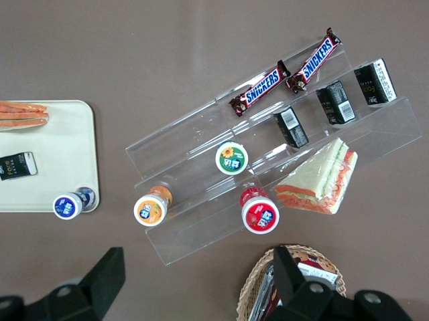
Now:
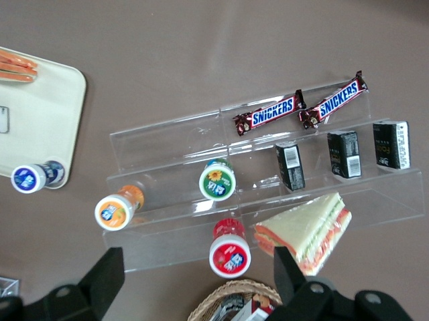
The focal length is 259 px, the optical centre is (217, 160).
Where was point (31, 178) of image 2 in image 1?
[70, 205]
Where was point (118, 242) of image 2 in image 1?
[161, 236]
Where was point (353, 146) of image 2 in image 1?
[341, 94]
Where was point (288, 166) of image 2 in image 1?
[289, 128]
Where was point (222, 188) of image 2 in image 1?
[237, 162]
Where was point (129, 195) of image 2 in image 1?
[158, 193]
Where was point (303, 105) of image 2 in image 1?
[287, 73]
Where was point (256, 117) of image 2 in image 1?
[249, 96]
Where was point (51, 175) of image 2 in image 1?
[85, 199]
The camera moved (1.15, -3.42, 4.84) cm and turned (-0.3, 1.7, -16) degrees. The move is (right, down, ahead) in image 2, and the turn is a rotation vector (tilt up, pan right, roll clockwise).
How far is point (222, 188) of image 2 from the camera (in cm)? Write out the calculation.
Same point in image 1: (237, 162)
Lens distortion: small
Corrected for the turn = (237, 162) rotated by (0.3, -1.7, 16) degrees = (228, 165)
Disparity in y = 165 - 188 = -23 px
Pixels from centre = 165 - 160 = 5 px
Depth = (focal length · move down - pixels from centre · move ahead) / disparity = (259 · (-3.42) - 5 · 4.84) / (-23) = (-885.78 - 24.2) / (-23) = -909.98 / (-23) = 39.6 cm
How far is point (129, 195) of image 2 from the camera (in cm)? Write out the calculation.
Same point in image 1: (158, 193)
Lens distortion: small
Corrected for the turn = (158, 193) rotated by (0.3, -1.7, 16) degrees = (143, 173)
Disparity in y = 173 - 195 = -22 px
Pixels from centre = 173 - 160 = 13 px
Depth = (focal length · move down - pixels from centre · move ahead) / disparity = (259 · (-3.42) - 13 · 4.84) / (-22) = (-885.78 - 62.92) / (-22) = -948.7 / (-22) = 43.1 cm
